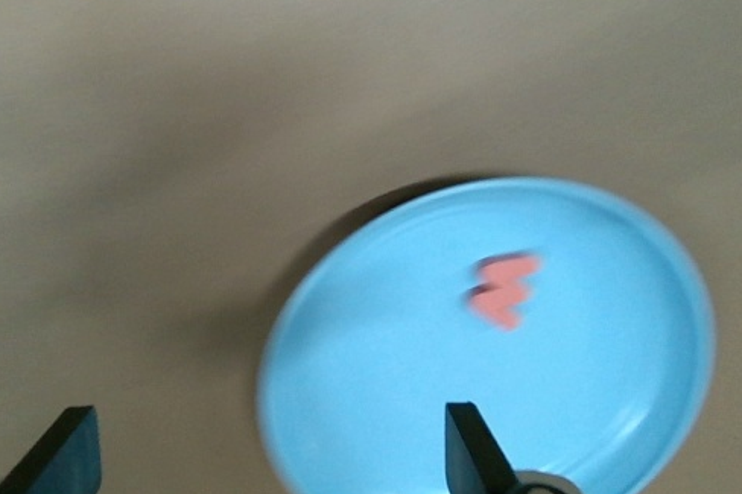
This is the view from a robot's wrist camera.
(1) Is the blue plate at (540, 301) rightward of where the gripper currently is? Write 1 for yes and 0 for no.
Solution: 1
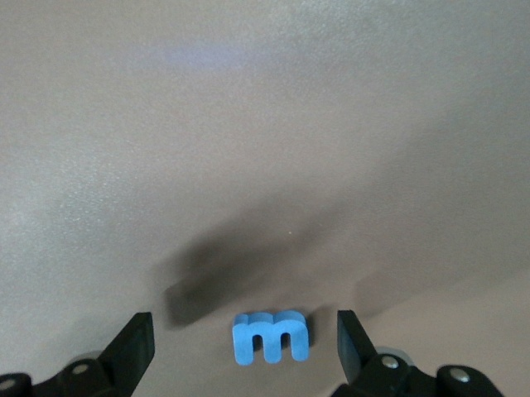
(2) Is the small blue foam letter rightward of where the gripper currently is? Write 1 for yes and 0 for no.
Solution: 1
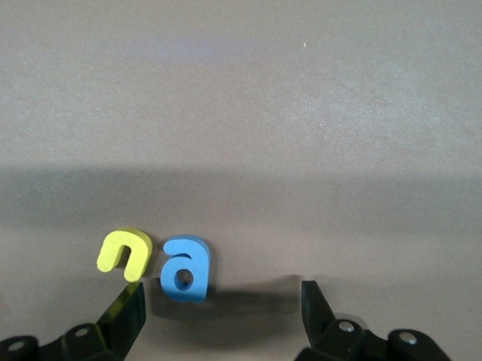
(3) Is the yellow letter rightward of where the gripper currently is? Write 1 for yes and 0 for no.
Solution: 0
